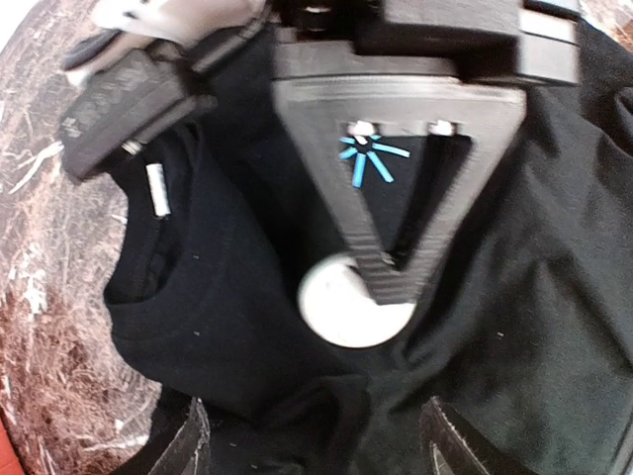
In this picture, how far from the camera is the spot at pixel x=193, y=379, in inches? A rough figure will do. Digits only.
7
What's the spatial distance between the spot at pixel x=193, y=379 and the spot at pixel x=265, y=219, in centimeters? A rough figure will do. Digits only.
10
